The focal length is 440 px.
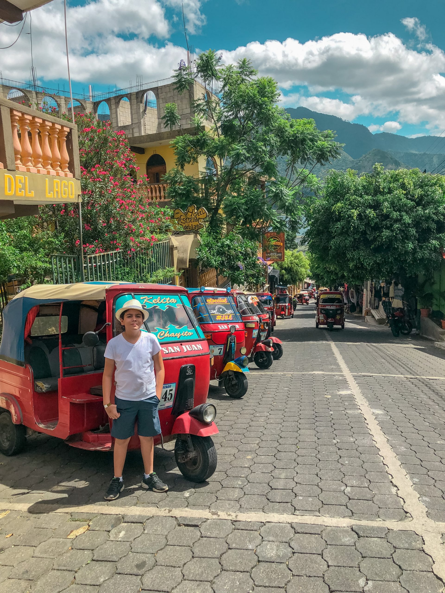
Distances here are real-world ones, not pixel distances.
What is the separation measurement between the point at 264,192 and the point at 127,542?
50.8 ft

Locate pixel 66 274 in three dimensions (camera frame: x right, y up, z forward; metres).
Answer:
(-3.41, 0.47, 9.63)

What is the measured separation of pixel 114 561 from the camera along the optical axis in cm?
313

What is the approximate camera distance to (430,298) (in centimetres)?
2016

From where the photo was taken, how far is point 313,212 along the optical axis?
19.7 meters

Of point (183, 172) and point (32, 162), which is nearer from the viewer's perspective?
point (32, 162)

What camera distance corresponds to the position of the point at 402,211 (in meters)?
17.9

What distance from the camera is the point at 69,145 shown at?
26.3 ft

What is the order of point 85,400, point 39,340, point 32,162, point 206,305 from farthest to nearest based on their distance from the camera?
1. point 206,305
2. point 32,162
3. point 39,340
4. point 85,400

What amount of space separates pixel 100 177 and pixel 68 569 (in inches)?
397

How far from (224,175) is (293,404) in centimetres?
1268

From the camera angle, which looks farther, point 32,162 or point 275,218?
point 275,218

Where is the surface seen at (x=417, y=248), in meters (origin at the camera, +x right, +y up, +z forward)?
(7.91, 1.95, 17.88)

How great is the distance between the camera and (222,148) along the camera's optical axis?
16625 millimetres

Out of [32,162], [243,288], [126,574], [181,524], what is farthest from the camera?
[243,288]

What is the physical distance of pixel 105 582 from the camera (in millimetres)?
2906

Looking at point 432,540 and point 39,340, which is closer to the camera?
point 432,540

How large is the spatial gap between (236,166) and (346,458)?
1458 centimetres

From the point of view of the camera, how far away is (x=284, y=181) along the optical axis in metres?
18.1

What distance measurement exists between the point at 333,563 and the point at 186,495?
1547mm

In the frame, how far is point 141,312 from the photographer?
4070 mm

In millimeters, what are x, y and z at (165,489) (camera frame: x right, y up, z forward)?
(-530, -1808, 4125)

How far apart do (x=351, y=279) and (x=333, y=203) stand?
11.2ft
